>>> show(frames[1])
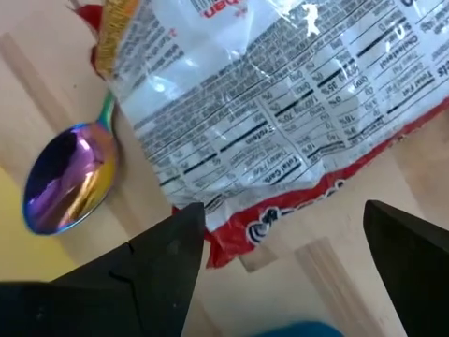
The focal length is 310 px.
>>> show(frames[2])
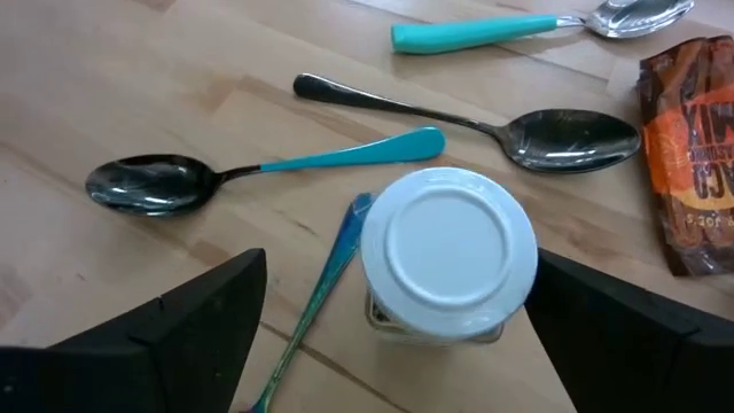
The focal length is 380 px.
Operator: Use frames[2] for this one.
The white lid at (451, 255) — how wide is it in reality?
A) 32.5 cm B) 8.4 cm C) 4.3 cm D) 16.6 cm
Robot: C
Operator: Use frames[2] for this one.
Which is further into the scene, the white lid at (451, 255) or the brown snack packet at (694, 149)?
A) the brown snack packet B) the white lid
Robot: A
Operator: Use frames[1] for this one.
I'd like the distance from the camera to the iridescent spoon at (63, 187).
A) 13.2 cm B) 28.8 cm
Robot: A
